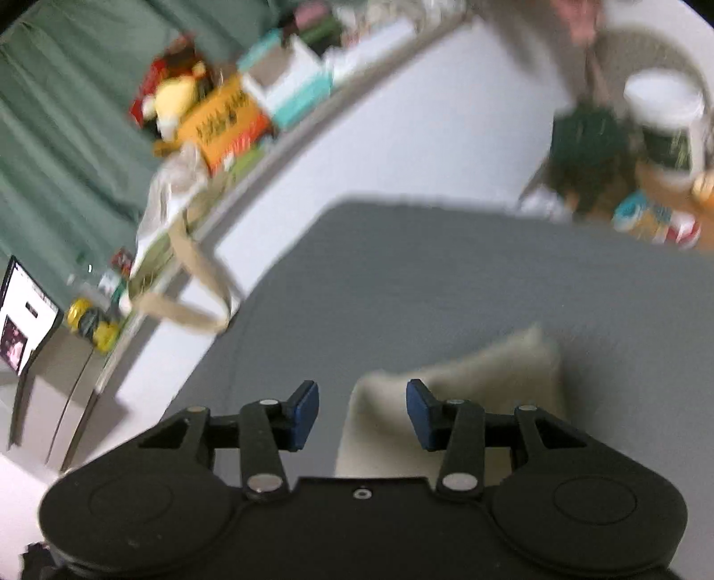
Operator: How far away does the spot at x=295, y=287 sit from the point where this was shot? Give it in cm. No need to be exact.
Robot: About 46 cm
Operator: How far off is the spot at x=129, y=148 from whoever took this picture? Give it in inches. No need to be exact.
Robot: About 31 in
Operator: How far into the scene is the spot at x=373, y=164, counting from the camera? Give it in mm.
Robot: About 642 mm
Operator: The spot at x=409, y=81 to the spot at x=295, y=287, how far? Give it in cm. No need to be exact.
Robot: About 55 cm
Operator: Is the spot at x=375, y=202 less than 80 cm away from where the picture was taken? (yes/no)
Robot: Yes
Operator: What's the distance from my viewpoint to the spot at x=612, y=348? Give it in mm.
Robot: About 153 mm
